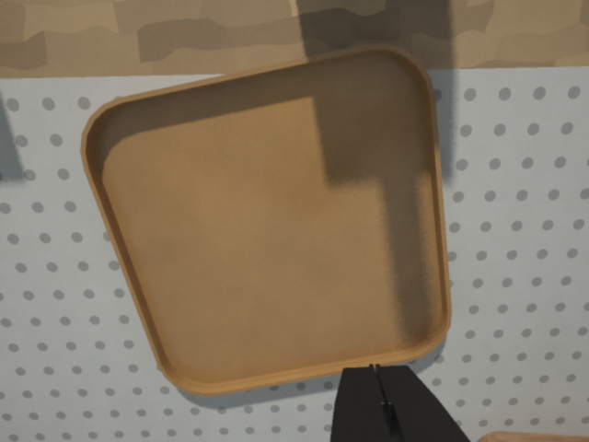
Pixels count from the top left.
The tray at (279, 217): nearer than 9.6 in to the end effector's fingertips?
Yes
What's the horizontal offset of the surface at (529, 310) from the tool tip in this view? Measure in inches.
Right 4.6 in
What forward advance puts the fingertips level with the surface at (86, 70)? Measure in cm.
9.5 cm
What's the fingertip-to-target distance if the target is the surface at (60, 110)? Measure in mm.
187 mm
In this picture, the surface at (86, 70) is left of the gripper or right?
Left
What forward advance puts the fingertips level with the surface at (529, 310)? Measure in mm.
100 mm
